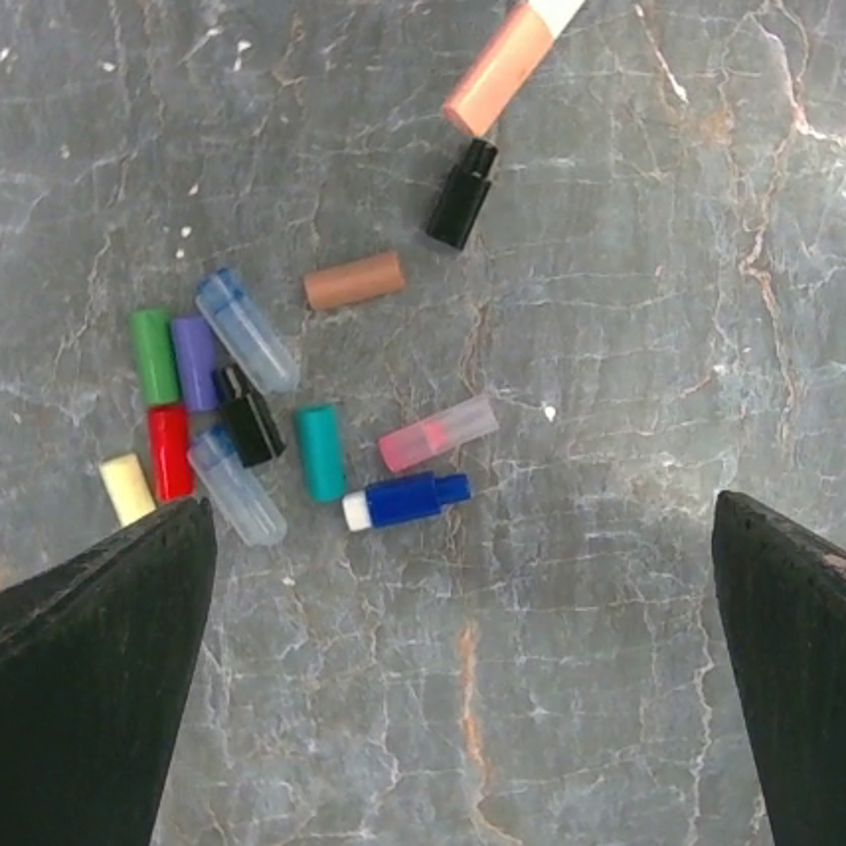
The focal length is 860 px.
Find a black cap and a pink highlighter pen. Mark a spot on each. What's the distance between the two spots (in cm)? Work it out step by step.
Black cap: at (467, 186), depth ≈ 26.4 cm
Pink highlighter pen: at (455, 425), depth ≈ 27.7 cm
Difference across the image ≈ 7.4 cm
Depth difference = 27.7 − 26.4 = 1.3 cm
Total distance = √(difference across the image² + depth difference²) = √(7.4² + 1.3²) = 7.5 cm
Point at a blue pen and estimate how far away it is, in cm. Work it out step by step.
Pixel: (408, 499)
Opposite edges: (345, 512), (469, 485)
Size in pixels = √((469 − 345)² + (512 − 485)²) = 127 px
Actual size ≈ 4.1 cm
Depth = focal length × actual size / size in pixels = 860 × 4.1 / 127 = 27.8 cm
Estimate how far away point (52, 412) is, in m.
0.284
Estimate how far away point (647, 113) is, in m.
0.271
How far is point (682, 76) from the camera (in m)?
0.270
